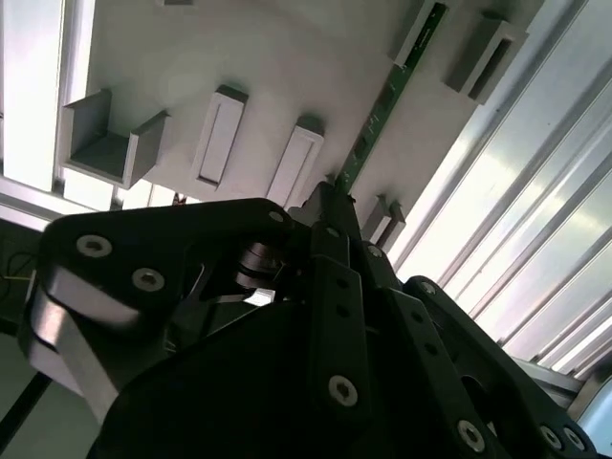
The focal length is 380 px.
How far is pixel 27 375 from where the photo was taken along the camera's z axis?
1.418m

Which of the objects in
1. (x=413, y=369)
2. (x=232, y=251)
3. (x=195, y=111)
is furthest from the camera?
(x=195, y=111)

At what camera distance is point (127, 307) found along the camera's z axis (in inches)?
2.66

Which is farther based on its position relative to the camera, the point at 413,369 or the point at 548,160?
the point at 548,160

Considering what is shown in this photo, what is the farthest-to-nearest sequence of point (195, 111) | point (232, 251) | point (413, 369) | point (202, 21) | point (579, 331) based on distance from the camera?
point (579, 331) → point (195, 111) → point (202, 21) → point (232, 251) → point (413, 369)

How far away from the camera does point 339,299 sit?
0.292 feet

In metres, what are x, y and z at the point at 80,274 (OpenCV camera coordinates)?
(-0.041, 0.009, 0.068)

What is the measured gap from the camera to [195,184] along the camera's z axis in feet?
0.787

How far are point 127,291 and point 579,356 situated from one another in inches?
14.88

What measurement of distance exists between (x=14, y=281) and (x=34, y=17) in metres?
1.523

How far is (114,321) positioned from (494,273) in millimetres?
273

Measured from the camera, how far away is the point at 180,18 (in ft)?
0.631

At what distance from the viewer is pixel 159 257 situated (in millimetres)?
80

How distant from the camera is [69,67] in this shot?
0.706 ft

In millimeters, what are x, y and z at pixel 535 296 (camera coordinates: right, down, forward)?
(177, 54, 288)

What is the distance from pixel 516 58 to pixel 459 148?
5.5cm

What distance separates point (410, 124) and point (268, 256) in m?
0.143

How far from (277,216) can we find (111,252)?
5.3 cm

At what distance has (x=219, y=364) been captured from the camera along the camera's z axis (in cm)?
6.9

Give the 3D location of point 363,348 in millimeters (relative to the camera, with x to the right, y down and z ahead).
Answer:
(12, 25, 77)

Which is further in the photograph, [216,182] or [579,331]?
[579,331]

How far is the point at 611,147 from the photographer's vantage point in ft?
0.744

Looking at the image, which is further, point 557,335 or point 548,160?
point 557,335
